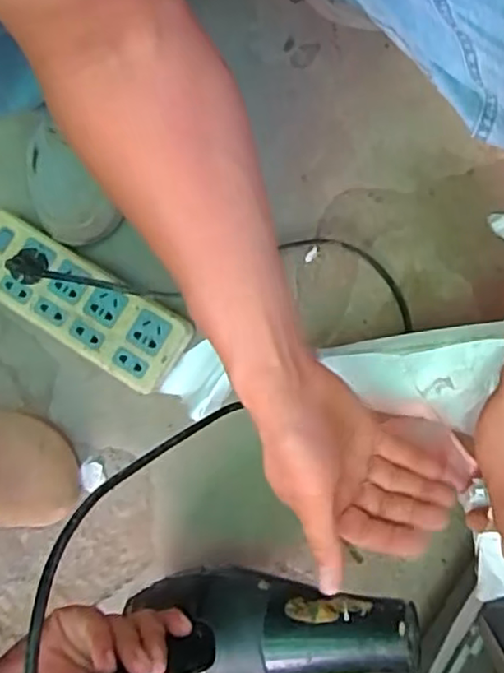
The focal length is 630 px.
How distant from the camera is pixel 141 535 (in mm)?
637

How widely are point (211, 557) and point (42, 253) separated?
12.94 inches

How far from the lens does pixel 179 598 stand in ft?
1.750

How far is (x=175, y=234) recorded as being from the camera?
37.6cm

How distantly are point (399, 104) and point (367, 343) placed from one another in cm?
25.3

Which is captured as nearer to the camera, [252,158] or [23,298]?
[252,158]

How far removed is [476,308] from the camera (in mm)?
606

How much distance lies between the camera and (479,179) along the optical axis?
612mm

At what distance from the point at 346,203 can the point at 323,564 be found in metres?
0.348

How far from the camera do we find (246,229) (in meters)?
0.389

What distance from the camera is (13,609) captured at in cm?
64.2

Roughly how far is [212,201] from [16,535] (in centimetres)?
42.2

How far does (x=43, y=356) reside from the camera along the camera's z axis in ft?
2.121

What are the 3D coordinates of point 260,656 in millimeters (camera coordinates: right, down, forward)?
(7, 229, 513)

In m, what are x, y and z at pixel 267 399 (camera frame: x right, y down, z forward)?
(0.010, 0.036, 0.410)

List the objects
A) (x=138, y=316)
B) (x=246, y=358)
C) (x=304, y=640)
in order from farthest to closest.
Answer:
(x=138, y=316) > (x=304, y=640) > (x=246, y=358)

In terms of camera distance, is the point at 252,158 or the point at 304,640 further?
the point at 304,640

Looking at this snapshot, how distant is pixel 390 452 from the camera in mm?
465

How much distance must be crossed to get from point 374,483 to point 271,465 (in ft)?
0.298

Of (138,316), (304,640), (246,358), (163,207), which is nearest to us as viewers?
(163,207)

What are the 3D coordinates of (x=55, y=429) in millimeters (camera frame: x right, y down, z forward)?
(-185, 82, 629)

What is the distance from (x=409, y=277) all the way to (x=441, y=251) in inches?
1.62
